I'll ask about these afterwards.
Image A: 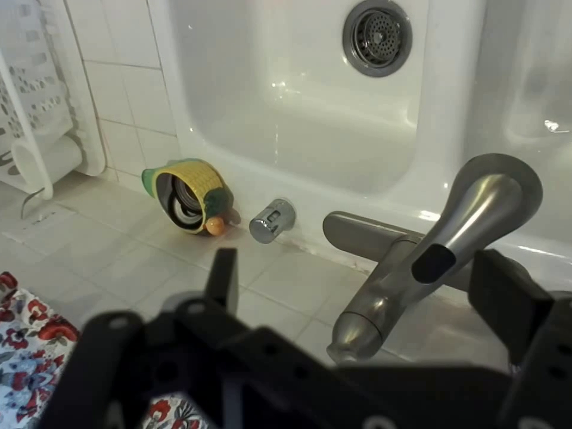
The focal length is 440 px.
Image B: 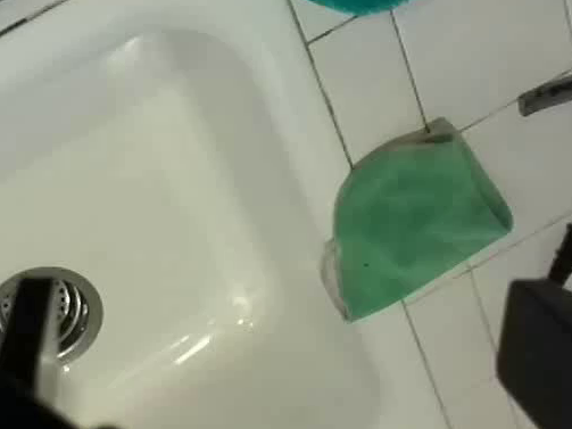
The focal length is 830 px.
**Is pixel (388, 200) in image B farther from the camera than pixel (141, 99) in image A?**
No.

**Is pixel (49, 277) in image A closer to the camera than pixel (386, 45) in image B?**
No.

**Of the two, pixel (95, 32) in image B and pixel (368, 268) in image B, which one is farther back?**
pixel (368, 268) in image B

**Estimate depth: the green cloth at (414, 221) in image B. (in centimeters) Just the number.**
58.5

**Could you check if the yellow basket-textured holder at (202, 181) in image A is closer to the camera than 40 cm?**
No.

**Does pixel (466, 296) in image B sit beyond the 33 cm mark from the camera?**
Yes.

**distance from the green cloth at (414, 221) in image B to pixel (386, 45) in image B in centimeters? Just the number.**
12.0

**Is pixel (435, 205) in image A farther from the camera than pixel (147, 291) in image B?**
No.

